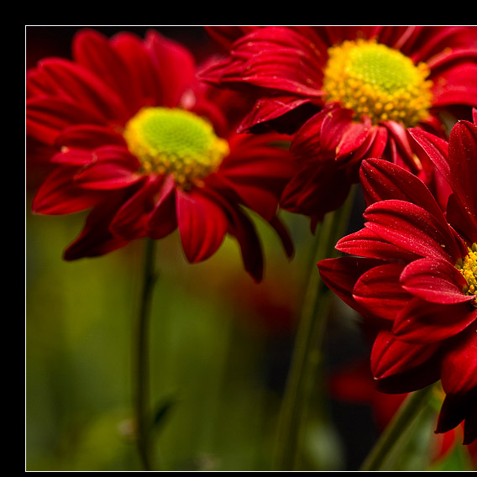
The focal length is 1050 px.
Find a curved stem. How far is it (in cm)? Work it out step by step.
Position in the image: (308, 345)
Endpoints: (283, 469), (353, 189)
Apparent size = √((353 - 283)² + (469 - 189)²) = 289 px
True size ≈ 5.2 cm
Distance = focal length × true size / apparent size = 1050 × 5.2 / 289 = 18.9 cm
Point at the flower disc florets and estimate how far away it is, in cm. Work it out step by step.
Position in the image: (377, 82)
Endpoints: (328, 61), (430, 104)
Apparent size = √((430 - 328)² + (104 - 61)²) = 111 px
True size ≈ 1.9 cm
Distance = focal length × true size / apparent size = 1050 × 1.9 / 111 = 18.0 cm
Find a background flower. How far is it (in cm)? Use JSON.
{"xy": [354, 94], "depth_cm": 18.0}
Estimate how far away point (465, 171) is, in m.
0.166
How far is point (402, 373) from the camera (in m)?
0.159
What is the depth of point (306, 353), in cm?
18.6
